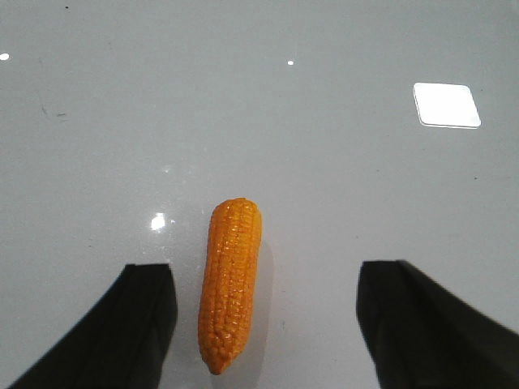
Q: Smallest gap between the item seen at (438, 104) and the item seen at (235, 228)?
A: Approx. 0.239 metres
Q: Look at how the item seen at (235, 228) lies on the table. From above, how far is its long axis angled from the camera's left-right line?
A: Approx. 87°
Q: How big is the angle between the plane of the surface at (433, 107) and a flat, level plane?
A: Approx. 1°
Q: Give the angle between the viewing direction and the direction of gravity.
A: Approx. 35°
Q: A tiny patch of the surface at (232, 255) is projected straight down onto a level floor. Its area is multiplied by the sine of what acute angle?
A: Approx. 82°
